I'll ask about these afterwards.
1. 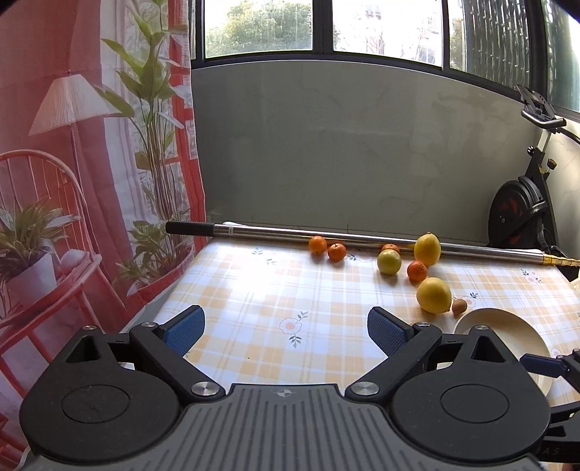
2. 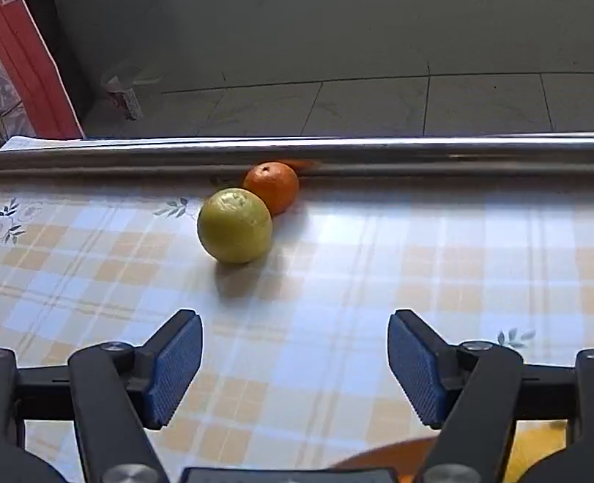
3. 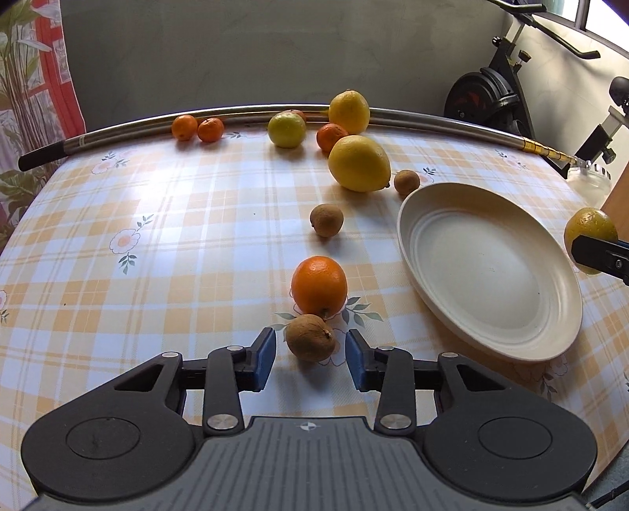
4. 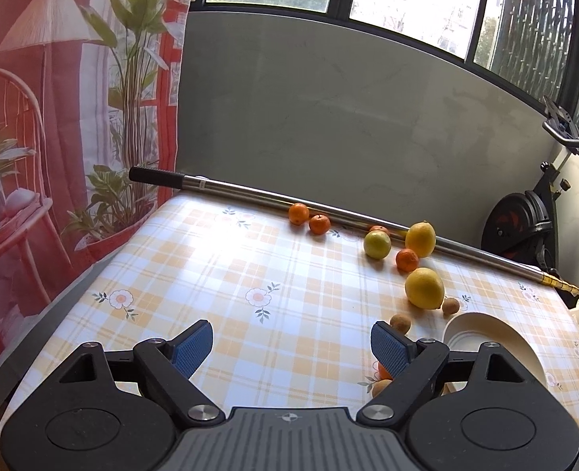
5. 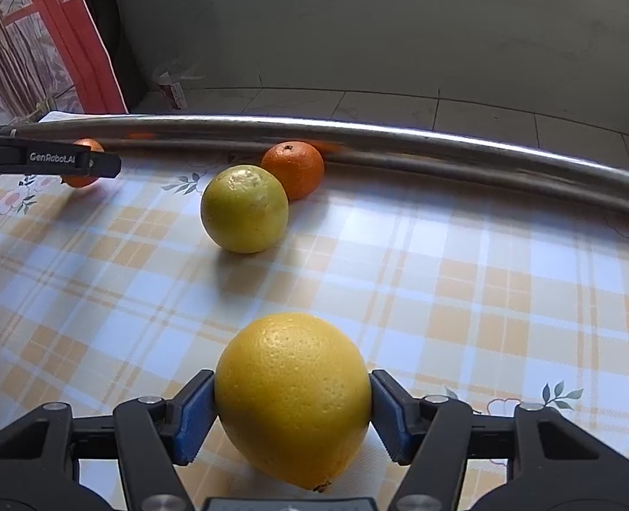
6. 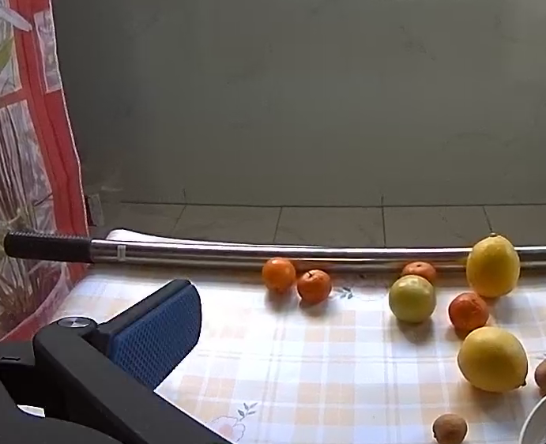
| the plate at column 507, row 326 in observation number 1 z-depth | 32.2 centimetres |
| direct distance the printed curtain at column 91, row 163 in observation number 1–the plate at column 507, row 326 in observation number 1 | 94.3 centimetres |
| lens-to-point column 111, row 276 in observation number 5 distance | 24.2 centimetres |
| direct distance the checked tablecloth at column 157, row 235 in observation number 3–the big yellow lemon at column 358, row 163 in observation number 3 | 19.1 centimetres |
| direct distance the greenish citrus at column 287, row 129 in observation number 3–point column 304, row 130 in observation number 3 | 2.5 centimetres |
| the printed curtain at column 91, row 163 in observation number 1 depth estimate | 53.1 centimetres |
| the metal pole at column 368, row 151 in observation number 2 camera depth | 37.4 centimetres |
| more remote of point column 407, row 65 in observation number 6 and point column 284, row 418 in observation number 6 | point column 407, row 65 in observation number 6 |
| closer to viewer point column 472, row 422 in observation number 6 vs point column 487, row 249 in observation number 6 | point column 472, row 422 in observation number 6 |
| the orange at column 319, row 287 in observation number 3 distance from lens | 17.3 centimetres |
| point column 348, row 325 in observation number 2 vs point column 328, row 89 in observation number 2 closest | point column 348, row 325 in observation number 2 |
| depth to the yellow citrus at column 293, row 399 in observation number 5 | 11.1 centimetres |
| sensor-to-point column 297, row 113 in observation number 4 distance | 138.9 centimetres |
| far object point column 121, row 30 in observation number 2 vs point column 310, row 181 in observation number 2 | point column 121, row 30 in observation number 2 |
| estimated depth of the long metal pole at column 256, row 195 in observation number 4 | 54.3 centimetres |
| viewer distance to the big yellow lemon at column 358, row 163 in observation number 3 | 25.4 centimetres |
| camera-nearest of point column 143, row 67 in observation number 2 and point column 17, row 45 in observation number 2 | point column 17, row 45 in observation number 2 |
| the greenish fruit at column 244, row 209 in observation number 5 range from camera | 21.6 centimetres |
